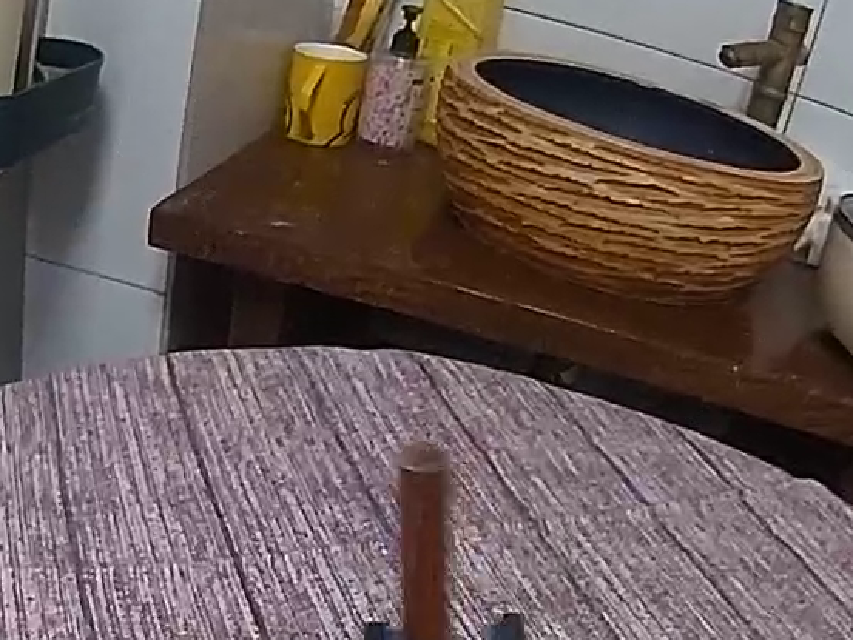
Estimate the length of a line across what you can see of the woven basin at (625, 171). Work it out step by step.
True span ~ 34.3 cm
Edge pixels: (435, 126), (795, 248)
Apparent span = sqrt((795 - 435)**2 + (248 - 126)**2) = 380 px
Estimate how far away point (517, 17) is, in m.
1.085
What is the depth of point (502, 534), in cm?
50.1
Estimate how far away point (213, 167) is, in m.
0.904
